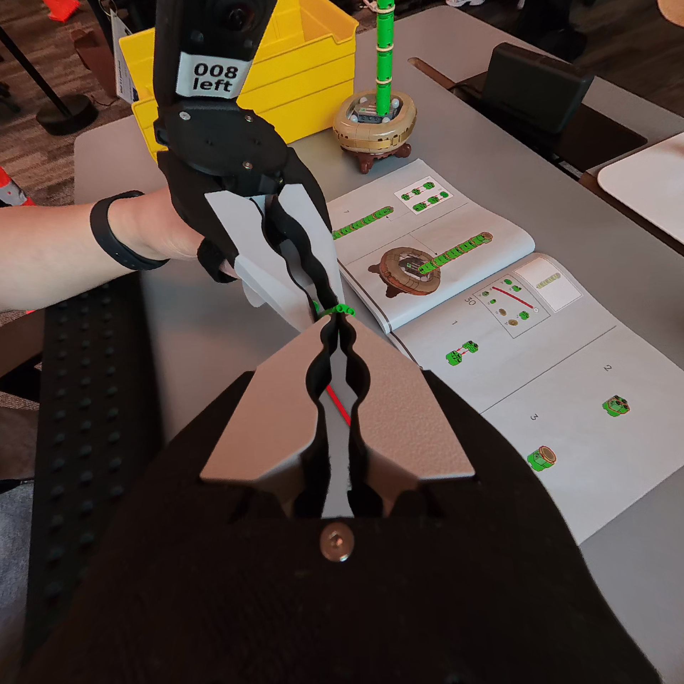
In this photo, of the green stalk located at (x=383, y=98) and the spot at pixel (x=27, y=193), the more distant one is the spot at pixel (x=27, y=193).
The vector from the spot at pixel (x=502, y=168) to the green stalk located at (x=383, y=98) has a length of 16.3 cm.
Along the camera's viewing axis, the spot at pixel (x=21, y=301) is 27.4 cm out.
The spot at pixel (x=73, y=349) sits 27.7 cm from the camera.
